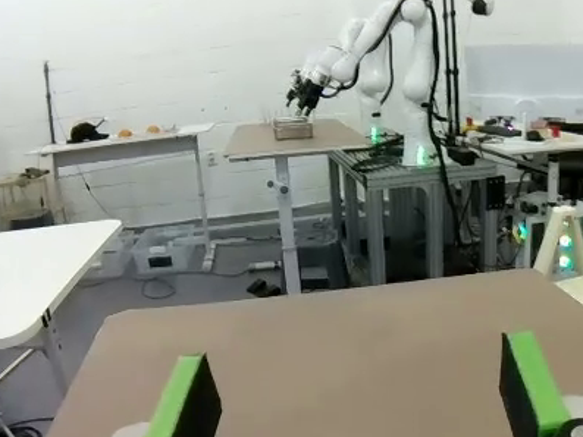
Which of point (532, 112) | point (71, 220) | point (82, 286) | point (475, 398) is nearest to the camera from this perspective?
point (475, 398)

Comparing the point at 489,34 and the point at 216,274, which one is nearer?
the point at 216,274

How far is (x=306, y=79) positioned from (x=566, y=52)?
128.5 centimetres

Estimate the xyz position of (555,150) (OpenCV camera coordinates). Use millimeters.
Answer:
(1196, -311, 2203)

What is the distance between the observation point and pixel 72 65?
3875 mm

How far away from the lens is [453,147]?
252.8cm

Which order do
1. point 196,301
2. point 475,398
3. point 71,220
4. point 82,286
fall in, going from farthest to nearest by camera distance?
point 71,220, point 82,286, point 196,301, point 475,398

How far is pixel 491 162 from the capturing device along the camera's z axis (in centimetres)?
237.4

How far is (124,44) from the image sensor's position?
12.719ft

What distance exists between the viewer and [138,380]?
525 millimetres

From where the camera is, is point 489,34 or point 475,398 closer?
point 475,398

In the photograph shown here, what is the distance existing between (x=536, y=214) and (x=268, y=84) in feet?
7.713

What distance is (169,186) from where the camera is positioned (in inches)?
166.87

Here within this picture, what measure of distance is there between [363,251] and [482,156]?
0.779m

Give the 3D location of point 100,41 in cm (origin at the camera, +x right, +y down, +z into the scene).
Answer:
(-152.0, -136.4, 385.0)

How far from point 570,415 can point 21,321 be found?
731mm

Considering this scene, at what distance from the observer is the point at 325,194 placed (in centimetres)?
441.5

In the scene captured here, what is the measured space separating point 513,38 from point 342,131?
2.308 metres

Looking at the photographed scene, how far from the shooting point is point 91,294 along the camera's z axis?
3.226 metres

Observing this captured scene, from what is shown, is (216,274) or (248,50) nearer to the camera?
(216,274)

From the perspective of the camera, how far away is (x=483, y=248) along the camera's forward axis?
2.473 m

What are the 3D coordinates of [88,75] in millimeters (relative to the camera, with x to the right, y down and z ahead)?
(-1617, -1109, 3908)

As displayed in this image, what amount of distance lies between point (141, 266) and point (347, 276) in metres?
1.636
